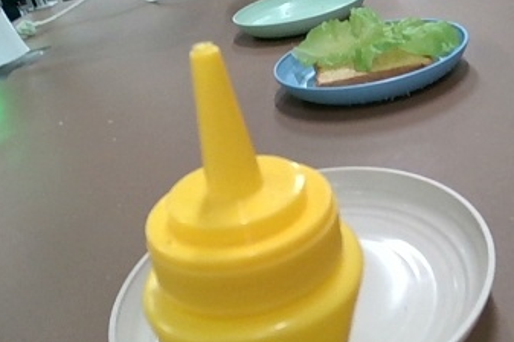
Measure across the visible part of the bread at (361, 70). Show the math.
Real span: about 11.0 cm
Endpoints: (315, 79), (429, 57)
Span in the image = sqrt((429 - 315)^2 + (79 - 57)^2) = 116 px
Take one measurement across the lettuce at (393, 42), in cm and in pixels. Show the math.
Real span: about 15.1 cm
Endpoints: (309, 33), (451, 49)
Span in the image = sqrt((451 - 309)^2 + (49 - 33)^2) = 143 px
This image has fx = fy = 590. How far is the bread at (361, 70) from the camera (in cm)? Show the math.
Distance from the camera = focal length * real span / span in the image = 590 * 11.0 / 116 = 55.9 cm
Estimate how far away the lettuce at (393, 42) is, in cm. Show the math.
Distance from the camera = focal length * real span / span in the image = 590 * 15.1 / 143 = 62.3 cm
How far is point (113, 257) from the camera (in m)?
0.40
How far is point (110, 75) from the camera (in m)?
0.82
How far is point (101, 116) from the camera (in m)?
0.67
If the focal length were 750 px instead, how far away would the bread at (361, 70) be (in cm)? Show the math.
Distance from the camera = focal length * real span / span in the image = 750 * 11.0 / 116 = 71.1 cm
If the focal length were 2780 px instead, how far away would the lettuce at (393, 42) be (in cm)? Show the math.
Distance from the camera = focal length * real span / span in the image = 2780 * 15.1 / 143 = 293.6 cm
